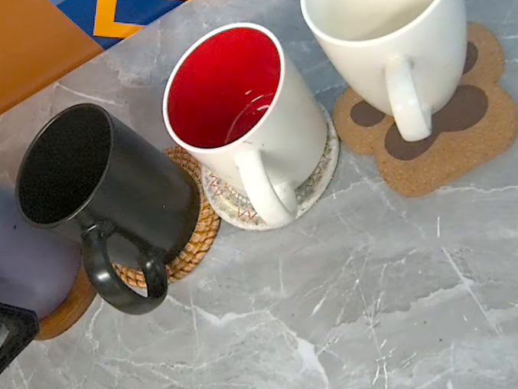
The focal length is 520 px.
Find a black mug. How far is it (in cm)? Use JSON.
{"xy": [102, 187], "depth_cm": 30.4}
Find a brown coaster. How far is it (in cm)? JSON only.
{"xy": [474, 126], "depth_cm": 31.6}
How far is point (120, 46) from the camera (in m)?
0.53
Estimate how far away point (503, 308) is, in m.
0.27
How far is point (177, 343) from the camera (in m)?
0.35
